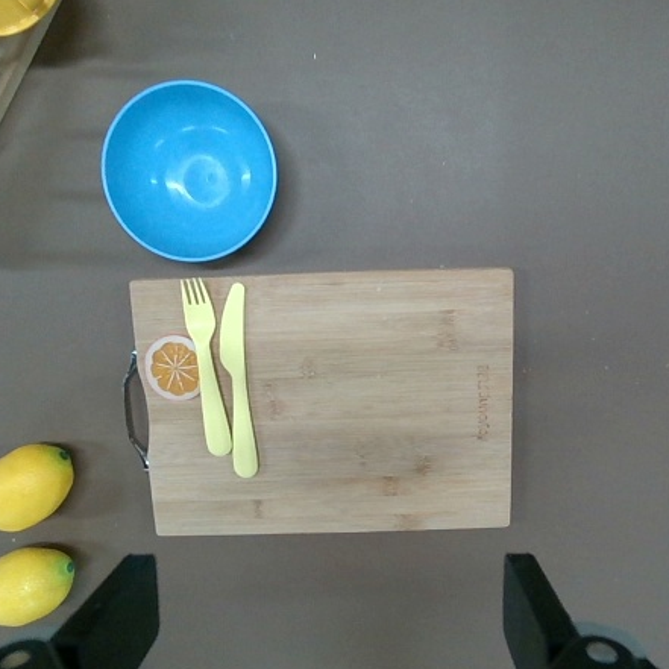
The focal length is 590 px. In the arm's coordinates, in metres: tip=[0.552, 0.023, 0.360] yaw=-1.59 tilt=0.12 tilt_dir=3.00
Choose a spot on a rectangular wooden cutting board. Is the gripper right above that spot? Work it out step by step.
Rectangular wooden cutting board: pixel (351, 401)
Spot straight below the gripper: (362, 332)
Gap right in the picture ≈ -0.012 m
Gap up in the picture ≈ -0.061 m
Picture right, in the arm's axes = (cos(yaw), sin(yaw)) = (cos(-1.59), sin(-1.59)) = (-0.019, -1.000)
Picture up, in the arm's axes = (-sin(yaw), cos(yaw)) = (1.000, -0.019)
Move = gap right × picture right + gap up × picture up = -0.012 × (-0.019, -1.000) + (-0.061) × (1.000, -0.019) = (-0.061, 0.013) m
Goal = tip + move = (0.552, 0.023) + (-0.061, 0.013) = (0.491, 0.036) m
Length of the move = √((-0.061)² + 0.013²) = 0.062 m
Lined up (within 0.02 m)? 0.062 ≥ 0.02, so no
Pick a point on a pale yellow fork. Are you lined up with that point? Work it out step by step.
Pale yellow fork: pixel (205, 361)
Spot straight below the gripper: (362, 332)
Gap right in the picture ≈ -0.137 m
Gap up in the picture ≈ -0.023 m
Picture right, in the arm's axes = (cos(yaw), sin(yaw)) = (cos(-1.59), sin(-1.59)) = (-0.019, -1.000)
Picture up, in the arm's axes = (-sin(yaw), cos(yaw)) = (1.000, -0.019)
Move = gap right × picture right + gap up × picture up = -0.137 × (-0.019, -1.000) + (-0.023) × (1.000, -0.019) = (-0.020, 0.137) m
Goal = tip + move = (0.552, 0.023) + (-0.020, 0.137) = (0.532, 0.160) m
Length of the move = √((-0.020)² + 0.137²) = 0.138 m
Lined up (within 0.02 m)? 0.138 ≥ 0.02, so no
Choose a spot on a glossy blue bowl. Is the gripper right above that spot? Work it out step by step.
Glossy blue bowl: pixel (191, 169)
Spot straight below the gripper: (362, 332)
Gap right in the picture ≈ -0.139 m
Gap up in the picture ≈ 0.139 m
Picture right, in the arm's axes = (cos(yaw), sin(yaw)) = (cos(-1.59), sin(-1.59)) = (-0.019, -1.000)
Picture up, in the arm's axes = (-sin(yaw), cos(yaw)) = (1.000, -0.019)
Move = gap right × picture right + gap up × picture up = -0.139 × (-0.019, -1.000) + 0.139 × (1.000, -0.019) = (0.142, 0.136) m
Goal = tip + move = (0.552, 0.023) + (0.142, 0.136) = (0.694, 0.159) m
Length of the move = √(0.142² + 0.136²) = 0.197 m
Lined up (within 0.02 m)? 0.197 ≥ 0.02, so no
